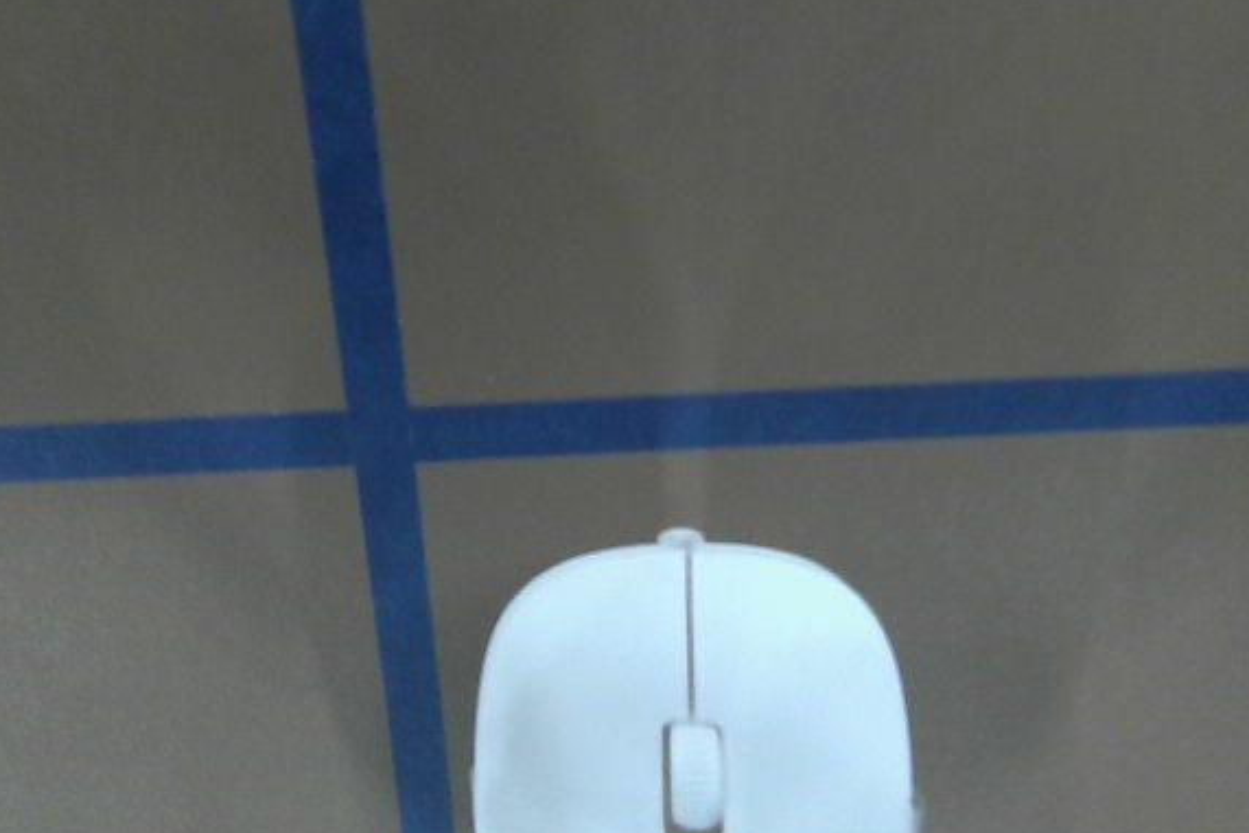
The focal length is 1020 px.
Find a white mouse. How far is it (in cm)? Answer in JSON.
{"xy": [694, 740], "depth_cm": 12.8}
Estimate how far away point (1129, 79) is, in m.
0.153
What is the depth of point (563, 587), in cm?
13.2
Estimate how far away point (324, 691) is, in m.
0.184
